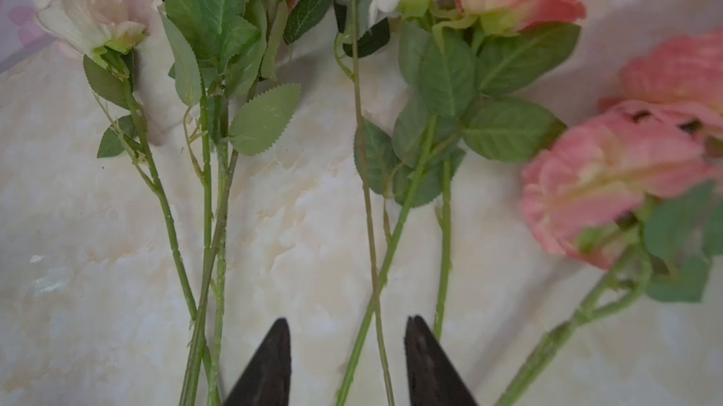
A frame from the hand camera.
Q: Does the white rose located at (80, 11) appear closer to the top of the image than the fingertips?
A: Yes.
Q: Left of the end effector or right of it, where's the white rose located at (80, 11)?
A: Left.
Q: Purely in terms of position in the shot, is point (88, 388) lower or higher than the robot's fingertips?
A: Lower.
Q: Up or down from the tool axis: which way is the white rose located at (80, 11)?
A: Up.
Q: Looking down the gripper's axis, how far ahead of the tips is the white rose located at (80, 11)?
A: 20.4 cm.
